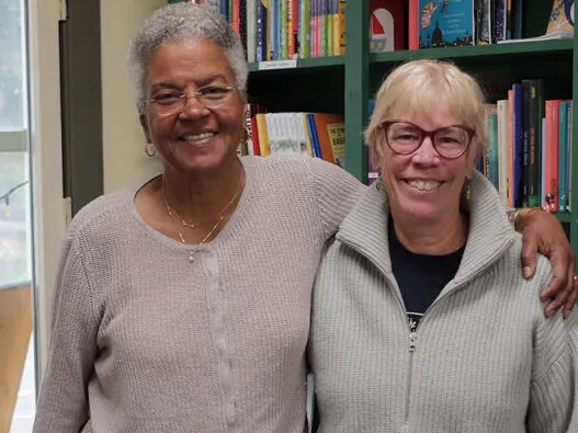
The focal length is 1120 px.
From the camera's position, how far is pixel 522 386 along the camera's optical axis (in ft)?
5.12

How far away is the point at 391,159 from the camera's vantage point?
163cm

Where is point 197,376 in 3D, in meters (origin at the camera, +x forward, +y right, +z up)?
(1.60, -0.13, -0.23)

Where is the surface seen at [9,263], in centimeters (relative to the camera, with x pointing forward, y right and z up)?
(303, -75, -13)

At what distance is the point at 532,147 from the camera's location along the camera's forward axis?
8.20 feet

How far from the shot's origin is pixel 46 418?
174cm

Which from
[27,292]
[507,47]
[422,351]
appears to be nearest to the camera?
[422,351]

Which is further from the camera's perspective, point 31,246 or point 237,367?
point 31,246

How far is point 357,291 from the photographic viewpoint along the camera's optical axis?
5.36ft

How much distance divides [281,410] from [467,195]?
0.44m

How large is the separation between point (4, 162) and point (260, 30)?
770mm

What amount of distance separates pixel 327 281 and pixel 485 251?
0.79ft

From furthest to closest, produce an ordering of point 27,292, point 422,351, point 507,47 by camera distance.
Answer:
point 27,292, point 507,47, point 422,351

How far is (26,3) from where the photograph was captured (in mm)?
3053

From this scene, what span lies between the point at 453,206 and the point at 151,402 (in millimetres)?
523

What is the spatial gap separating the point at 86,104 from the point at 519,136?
48.4 inches

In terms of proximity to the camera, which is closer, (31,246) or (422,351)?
(422,351)

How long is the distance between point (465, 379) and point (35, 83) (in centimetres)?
186

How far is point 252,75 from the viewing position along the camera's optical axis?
129 inches

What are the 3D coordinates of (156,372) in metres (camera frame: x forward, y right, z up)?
(1.61, -0.19, -0.22)

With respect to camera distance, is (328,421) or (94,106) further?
(94,106)

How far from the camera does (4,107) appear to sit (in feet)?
9.90

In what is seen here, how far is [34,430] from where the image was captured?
176 cm
